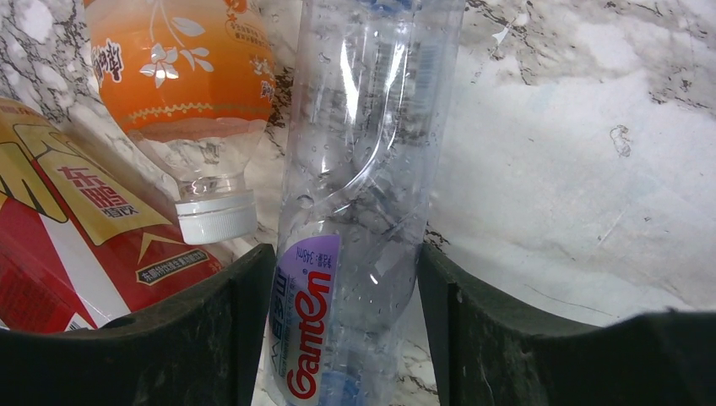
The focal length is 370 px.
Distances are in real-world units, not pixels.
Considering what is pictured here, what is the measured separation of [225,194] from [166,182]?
0.074 metres

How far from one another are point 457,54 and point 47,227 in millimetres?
176

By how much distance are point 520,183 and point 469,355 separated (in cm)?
9.2

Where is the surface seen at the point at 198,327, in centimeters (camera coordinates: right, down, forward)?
(-3.6, 2.7, 8.0)

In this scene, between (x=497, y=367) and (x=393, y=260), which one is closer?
(x=497, y=367)

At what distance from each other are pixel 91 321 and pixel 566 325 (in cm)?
15.3

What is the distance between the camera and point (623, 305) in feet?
0.483

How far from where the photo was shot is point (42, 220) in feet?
0.467

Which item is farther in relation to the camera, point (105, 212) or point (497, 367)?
point (105, 212)

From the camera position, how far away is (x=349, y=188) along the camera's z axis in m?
0.123

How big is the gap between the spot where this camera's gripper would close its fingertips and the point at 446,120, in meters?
0.068

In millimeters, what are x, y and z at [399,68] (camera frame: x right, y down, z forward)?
(13, -45, 119)

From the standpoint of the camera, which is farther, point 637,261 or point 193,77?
point 637,261

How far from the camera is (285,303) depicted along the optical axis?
127mm

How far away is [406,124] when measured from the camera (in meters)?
0.123

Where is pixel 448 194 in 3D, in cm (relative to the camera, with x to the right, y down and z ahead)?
(3.8, -0.5, 15.9)

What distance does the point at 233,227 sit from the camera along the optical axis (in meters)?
0.142

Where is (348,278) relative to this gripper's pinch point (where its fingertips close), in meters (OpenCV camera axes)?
(0.003, 0.007, -0.024)

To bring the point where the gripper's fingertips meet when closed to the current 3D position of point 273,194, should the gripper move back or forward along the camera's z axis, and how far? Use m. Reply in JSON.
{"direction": "forward", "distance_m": 0.031}

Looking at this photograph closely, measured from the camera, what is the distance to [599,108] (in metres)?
0.140

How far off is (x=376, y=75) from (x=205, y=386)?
100 millimetres

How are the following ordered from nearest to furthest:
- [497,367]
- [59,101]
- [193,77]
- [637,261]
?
[497,367] < [193,77] < [637,261] < [59,101]

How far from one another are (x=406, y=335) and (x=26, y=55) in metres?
0.262

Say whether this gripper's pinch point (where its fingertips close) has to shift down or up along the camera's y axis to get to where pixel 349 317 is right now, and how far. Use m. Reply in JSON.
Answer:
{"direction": "down", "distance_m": 0.021}

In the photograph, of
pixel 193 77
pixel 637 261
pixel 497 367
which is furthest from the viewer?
pixel 637 261

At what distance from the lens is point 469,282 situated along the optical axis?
0.100 m

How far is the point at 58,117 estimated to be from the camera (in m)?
0.208
